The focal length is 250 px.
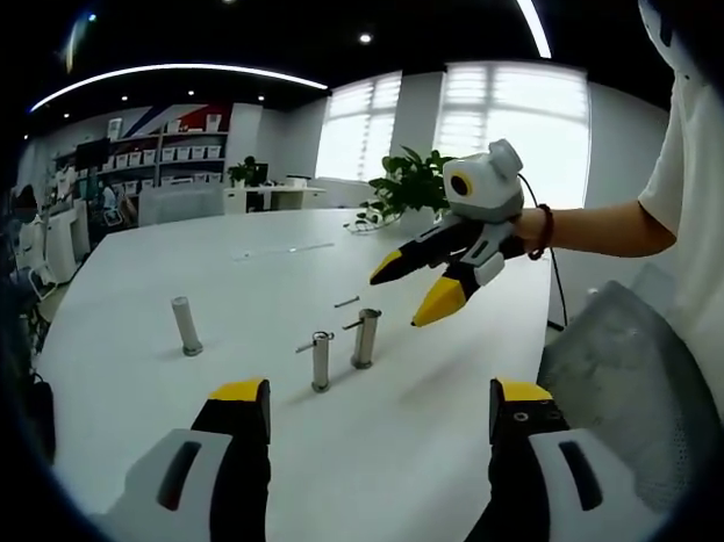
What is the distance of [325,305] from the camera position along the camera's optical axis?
0.369m

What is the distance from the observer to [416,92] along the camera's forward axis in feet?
8.115

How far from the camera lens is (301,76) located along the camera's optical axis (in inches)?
127.57

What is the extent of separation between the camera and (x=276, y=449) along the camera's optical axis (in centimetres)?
14.5

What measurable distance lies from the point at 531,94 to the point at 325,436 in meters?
2.954

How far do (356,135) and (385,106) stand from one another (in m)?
0.683

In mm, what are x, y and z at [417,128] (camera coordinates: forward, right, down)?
(2587, 658, -1757)

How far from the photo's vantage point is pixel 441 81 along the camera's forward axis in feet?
7.232

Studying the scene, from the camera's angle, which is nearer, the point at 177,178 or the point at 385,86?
the point at 385,86

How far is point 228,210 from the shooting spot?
2.533 meters

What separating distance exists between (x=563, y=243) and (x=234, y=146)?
5.616 m

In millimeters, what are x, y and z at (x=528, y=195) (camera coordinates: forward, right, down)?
(1894, 1591, -743)

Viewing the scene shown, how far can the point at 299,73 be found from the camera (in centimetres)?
324.3

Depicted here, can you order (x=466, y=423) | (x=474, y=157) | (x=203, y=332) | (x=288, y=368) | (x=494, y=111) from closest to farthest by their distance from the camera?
(x=466, y=423), (x=474, y=157), (x=288, y=368), (x=203, y=332), (x=494, y=111)

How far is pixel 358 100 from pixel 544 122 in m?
2.814

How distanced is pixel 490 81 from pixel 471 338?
2.928 meters

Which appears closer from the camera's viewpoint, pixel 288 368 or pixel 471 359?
pixel 288 368

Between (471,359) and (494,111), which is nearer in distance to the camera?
(471,359)

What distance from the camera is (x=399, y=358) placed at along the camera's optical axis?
274mm

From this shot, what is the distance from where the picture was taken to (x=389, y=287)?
0.466m

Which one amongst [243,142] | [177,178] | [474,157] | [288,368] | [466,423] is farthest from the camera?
[243,142]

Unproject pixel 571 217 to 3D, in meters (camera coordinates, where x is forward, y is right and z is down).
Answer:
(0.208, 0.247, -0.066)

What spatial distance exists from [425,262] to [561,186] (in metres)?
2.389
